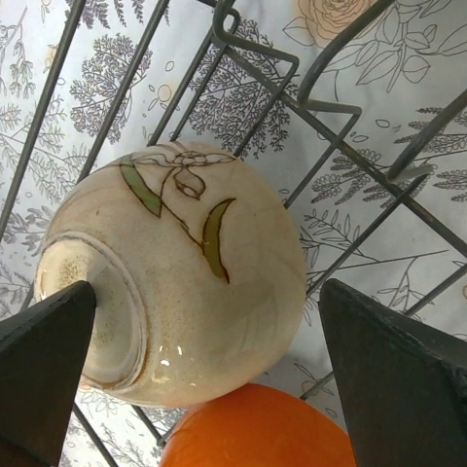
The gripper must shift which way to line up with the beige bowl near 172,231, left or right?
left

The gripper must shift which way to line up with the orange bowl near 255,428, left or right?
right

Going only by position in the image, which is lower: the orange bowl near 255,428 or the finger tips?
the orange bowl near 255,428

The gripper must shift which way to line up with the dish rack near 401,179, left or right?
right

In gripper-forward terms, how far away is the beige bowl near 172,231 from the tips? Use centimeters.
0.8

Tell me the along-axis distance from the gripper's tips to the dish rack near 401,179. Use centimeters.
4.2

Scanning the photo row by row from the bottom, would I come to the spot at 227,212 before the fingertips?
no

